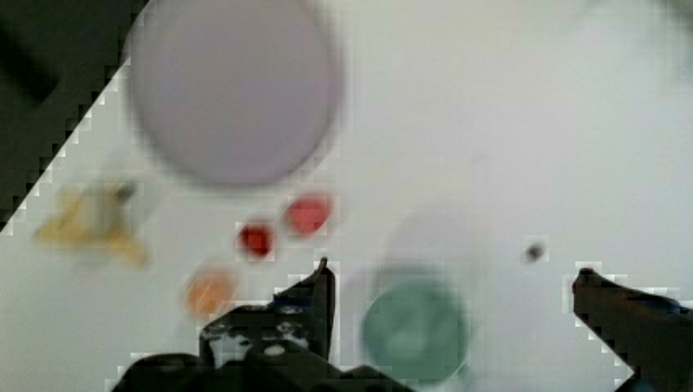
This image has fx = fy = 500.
Give the depth of pixel (561, 355) relative to the camera. Answer: 57.9 centimeters
So how far away from us is pixel (427, 253) in this picture? Answer: 58.1 centimeters
Depth reading at pixel (214, 61)? Answer: 53.8 centimeters
Camera-to-pixel (576, 116) range? Answer: 60.5 centimeters
What's the depth to pixel (92, 221)? Answer: 55.0 centimeters
More than 31 centimeters between the camera and pixel (298, 144)? Answer: yes
Say the depth of pixel (589, 48). Answer: 60.8 centimeters
